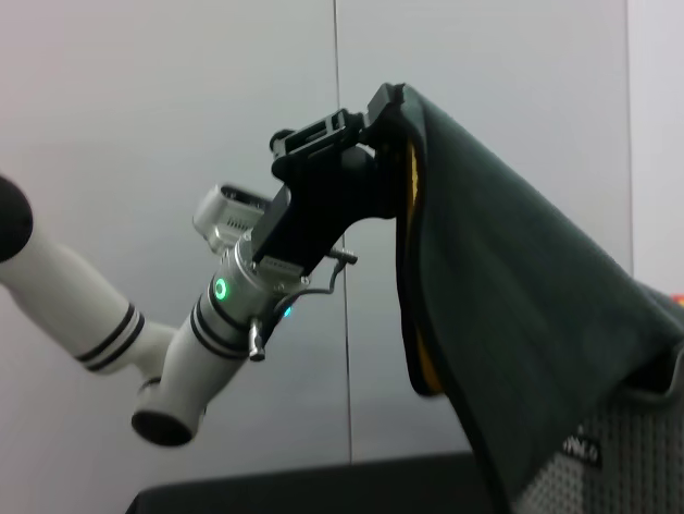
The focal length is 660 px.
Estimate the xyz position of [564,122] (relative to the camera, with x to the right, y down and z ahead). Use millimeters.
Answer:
(291, -176, 864)

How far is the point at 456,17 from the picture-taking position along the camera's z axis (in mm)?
824

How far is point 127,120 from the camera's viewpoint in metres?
0.764

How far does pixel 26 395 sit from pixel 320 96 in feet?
1.585

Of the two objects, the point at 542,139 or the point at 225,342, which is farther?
the point at 542,139

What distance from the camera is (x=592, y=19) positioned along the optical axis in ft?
2.826

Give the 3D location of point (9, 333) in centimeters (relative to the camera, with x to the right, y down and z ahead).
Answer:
(-37.2, 8.6, 74.8)

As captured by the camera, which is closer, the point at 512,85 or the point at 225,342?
the point at 225,342

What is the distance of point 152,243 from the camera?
781 mm

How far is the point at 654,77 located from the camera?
839 millimetres

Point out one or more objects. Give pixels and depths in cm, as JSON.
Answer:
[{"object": "storage box", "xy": [636, 455], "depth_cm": 45.4}]

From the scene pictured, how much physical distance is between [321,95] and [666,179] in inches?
17.50

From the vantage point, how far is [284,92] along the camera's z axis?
79.2 cm

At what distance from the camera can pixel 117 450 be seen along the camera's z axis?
77.3 centimetres

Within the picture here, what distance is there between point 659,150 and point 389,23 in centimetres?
37.7

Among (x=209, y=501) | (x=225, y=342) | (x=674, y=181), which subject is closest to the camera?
(x=225, y=342)

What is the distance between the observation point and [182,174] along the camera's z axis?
78.0 centimetres

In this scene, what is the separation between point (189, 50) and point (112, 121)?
0.394 ft
